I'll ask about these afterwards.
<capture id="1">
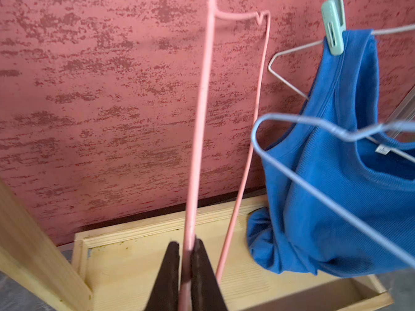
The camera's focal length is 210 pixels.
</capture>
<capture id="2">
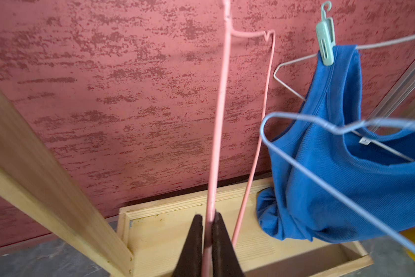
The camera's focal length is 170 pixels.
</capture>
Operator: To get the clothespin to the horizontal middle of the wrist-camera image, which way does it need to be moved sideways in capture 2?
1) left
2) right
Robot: 1) left
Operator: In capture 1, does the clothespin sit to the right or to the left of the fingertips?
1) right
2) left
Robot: 1) right
